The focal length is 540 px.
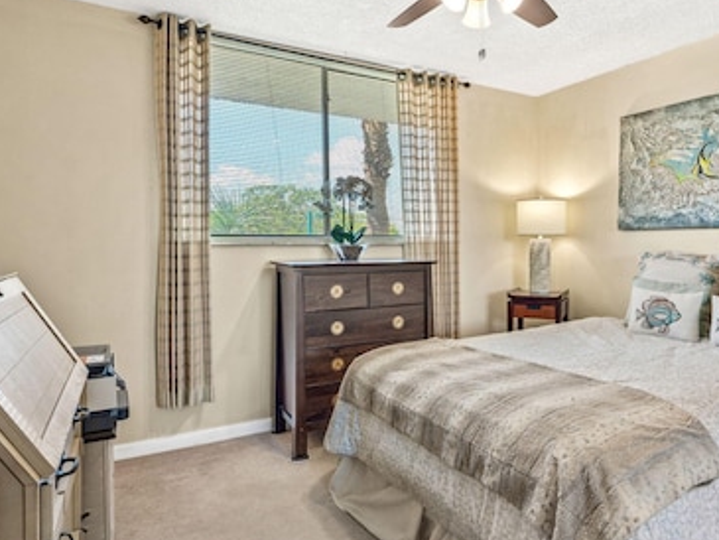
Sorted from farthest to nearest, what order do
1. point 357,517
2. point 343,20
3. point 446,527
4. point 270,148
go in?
point 270,148
point 343,20
point 357,517
point 446,527

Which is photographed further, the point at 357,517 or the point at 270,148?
the point at 270,148

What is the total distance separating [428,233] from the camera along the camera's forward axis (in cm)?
398

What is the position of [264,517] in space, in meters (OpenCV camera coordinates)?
(-0.38, 1.06, 2.53)

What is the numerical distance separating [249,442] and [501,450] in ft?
7.35

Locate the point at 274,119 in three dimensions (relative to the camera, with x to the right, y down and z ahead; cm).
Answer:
(-52, -101, 365)

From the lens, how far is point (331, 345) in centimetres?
325

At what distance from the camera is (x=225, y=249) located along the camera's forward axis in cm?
351

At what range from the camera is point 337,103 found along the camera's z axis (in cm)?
381

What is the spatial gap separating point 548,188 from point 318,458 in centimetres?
279

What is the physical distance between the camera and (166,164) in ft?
10.8

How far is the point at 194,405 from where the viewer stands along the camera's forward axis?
3460 mm

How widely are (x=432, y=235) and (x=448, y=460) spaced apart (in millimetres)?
2399

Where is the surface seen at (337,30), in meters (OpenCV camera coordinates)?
(-0.11, -1.45, 3.23)

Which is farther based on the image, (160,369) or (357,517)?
(160,369)

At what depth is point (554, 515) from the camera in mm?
1350

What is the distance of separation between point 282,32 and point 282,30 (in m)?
0.03

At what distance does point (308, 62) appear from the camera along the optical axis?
370 centimetres

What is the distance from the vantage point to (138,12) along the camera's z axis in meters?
3.23

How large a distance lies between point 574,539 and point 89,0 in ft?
11.2

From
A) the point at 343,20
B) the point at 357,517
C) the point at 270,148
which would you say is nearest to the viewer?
the point at 357,517

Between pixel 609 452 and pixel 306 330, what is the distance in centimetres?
208

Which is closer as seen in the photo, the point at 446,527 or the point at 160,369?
the point at 446,527
